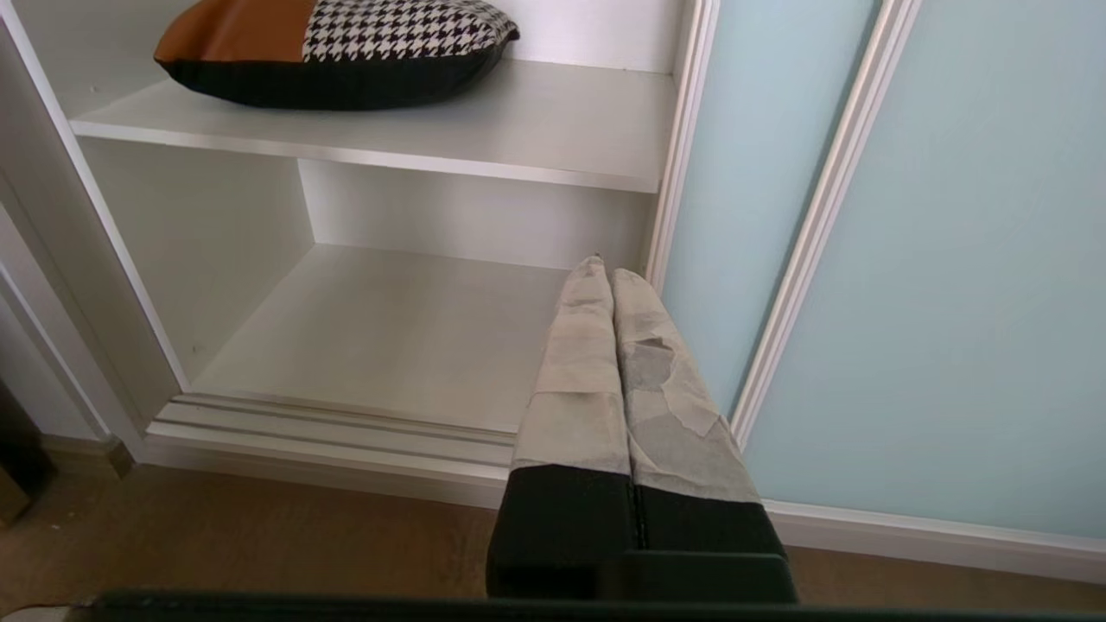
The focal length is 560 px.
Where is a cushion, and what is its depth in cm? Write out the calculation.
Location: (313, 54)
Endpoints: (155, 55), (500, 55)
Span in pixels = 500 - 155 = 345 px
True span ≈ 41.5 cm
Depth = focal length * true span / span in pixels = 560 * 41.5 / 345 = 67.4 cm
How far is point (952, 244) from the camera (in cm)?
58.6
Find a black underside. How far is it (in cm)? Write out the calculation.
Location: (343, 85)
Endpoints: (190, 89), (486, 74)
Span in pixels = sqrt((486 - 190)^2 + (89 - 74)^2) = 296 px
True span ≈ 38.2 cm
Depth = focal length * true span / span in pixels = 560 * 38.2 / 296 = 72.3 cm
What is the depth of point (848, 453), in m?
0.797
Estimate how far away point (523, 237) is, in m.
1.291
